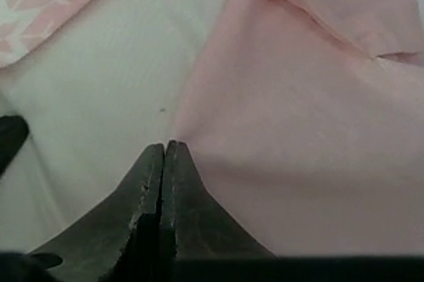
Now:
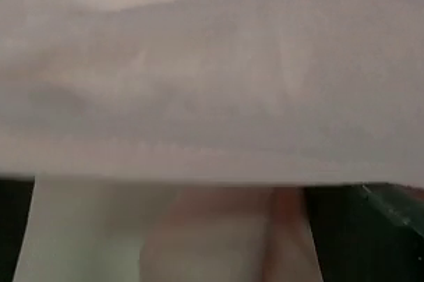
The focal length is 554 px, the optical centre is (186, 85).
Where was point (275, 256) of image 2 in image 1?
hidden
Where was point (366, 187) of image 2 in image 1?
on the gripper
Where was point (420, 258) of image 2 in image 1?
on the gripper
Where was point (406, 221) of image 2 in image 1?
on the gripper
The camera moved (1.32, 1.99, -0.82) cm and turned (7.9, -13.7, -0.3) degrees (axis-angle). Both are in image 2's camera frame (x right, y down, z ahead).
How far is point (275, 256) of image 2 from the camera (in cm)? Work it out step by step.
Same point in image 1: hidden, so can't triangulate
Depth ~ 16.3 cm
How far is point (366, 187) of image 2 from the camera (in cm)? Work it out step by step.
Same point in image 1: it moves with the camera, so can't triangulate
Depth ~ 10.8 cm
